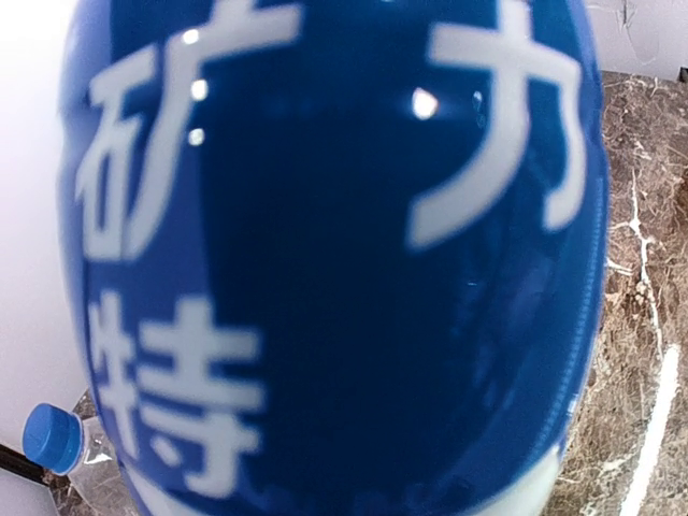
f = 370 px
Seen from the camera, pixel (608, 113) lies at a depth of forty-three centimetres.
From the lens, pixel (614, 427) is about twenty-one centimetres away.
Pixel (608, 113) and pixel (68, 39) sit about eighty-one centimetres from each other.
The depth of pixel (29, 407) exceeds that of pixel (68, 39) by six centimetres.
The z-distance from the camera to pixel (606, 309) is twenty-seven centimetres.
From where the picture was taken, pixel (33, 260) is about forty-one centimetres away.
Judging by eye, pixel (582, 421) is twenty-three centimetres from the camera.
